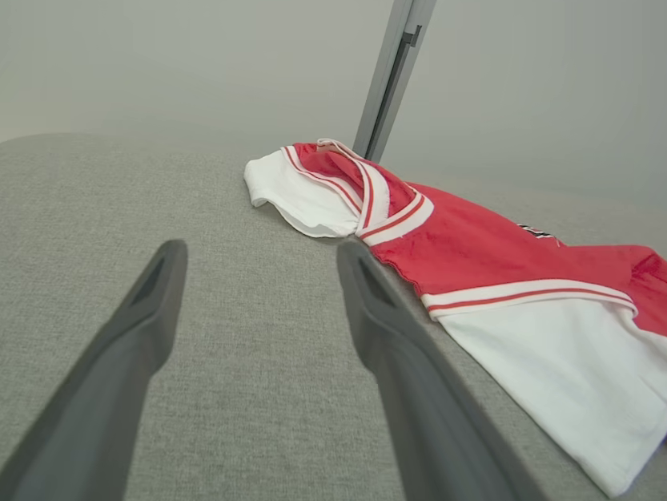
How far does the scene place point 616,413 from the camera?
0.248 m

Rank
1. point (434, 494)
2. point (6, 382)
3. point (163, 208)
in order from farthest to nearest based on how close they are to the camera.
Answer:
point (163, 208)
point (6, 382)
point (434, 494)

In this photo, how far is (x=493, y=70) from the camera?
71.9cm

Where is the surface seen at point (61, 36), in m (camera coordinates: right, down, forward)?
(-0.465, -0.369, 0.582)

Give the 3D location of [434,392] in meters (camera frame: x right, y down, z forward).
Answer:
(0.016, 0.023, 0.069)

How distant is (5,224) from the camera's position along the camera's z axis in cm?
26.1

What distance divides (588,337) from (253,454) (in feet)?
0.731

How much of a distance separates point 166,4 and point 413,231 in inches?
22.62

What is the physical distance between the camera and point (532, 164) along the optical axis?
33.22 inches

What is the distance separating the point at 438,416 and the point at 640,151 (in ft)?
3.308

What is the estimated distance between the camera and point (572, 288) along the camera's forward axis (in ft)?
0.985

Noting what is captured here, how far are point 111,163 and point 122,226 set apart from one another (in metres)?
0.124

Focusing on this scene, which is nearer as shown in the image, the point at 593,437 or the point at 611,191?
the point at 593,437

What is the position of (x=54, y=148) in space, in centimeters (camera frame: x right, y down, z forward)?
(-30.2, -11.0, 37.8)

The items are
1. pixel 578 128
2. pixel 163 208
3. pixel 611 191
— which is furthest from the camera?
pixel 611 191

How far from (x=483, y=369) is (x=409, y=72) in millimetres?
599

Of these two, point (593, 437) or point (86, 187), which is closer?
point (593, 437)

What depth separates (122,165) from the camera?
14.26 inches

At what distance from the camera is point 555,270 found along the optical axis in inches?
12.35

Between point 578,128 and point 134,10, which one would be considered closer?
point 134,10

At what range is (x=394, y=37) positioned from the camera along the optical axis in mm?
670

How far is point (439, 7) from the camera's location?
0.648 m

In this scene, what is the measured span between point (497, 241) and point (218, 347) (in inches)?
8.99
